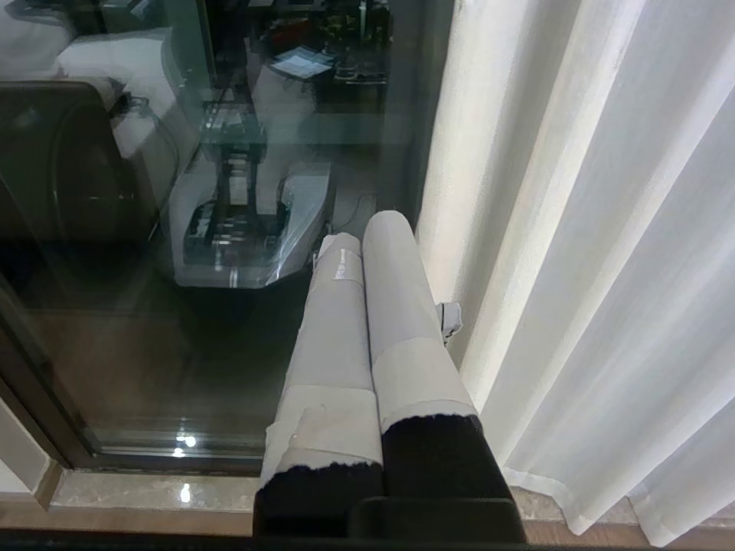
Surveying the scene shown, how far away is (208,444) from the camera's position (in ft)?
3.607

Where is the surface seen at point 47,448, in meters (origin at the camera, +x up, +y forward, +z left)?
(-0.397, 1.052, 0.734)

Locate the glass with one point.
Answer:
[96,253]

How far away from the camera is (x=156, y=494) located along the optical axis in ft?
3.529

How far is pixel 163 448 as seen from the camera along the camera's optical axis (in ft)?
3.614

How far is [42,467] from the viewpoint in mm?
1061

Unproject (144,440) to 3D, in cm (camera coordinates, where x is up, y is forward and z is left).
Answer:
(-38.5, 109.2, 51.9)

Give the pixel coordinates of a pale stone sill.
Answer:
(158, 490)

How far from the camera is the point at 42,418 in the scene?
3.218ft

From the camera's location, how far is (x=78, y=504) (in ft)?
3.488

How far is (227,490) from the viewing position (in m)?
1.077

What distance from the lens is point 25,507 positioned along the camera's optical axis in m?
1.043
